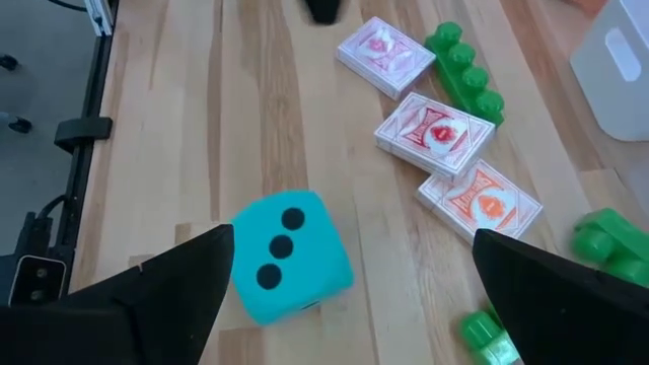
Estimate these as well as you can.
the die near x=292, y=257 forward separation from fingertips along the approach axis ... 9.9 centimetres
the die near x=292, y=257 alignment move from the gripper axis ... left 3.3 centimetres, down 7.1 centimetres
